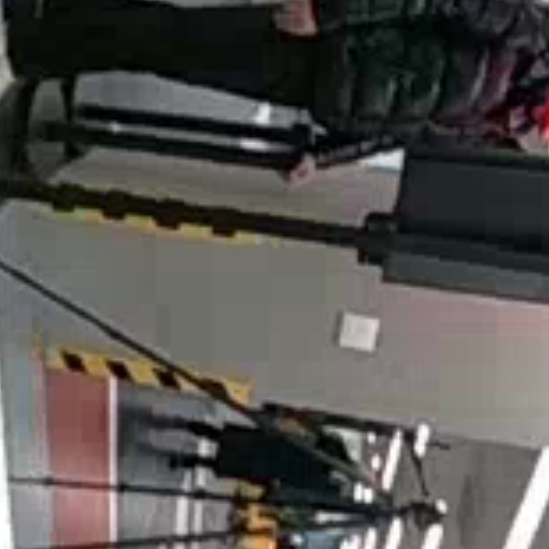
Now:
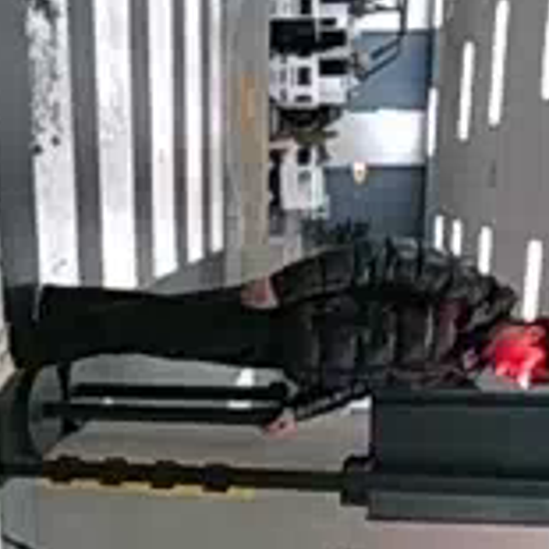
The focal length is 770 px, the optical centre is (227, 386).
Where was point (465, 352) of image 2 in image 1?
[514, 109]
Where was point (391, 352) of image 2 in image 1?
[431, 102]
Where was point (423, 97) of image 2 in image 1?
out of view
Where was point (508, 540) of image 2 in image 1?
[517, 316]
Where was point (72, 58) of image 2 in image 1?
out of view
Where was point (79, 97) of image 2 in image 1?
out of view
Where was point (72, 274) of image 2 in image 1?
out of view
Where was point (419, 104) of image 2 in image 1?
out of view
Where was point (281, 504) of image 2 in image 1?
[290, 256]
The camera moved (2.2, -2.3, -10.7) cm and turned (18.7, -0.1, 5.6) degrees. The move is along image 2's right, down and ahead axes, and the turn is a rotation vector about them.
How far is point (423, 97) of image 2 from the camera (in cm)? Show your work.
Match in image 1: out of view, so can't triangulate
Depth ≈ 873.2 cm
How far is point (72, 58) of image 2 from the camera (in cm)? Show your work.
Match in image 1: out of view, so can't triangulate
Depth ≈ 300.1 cm
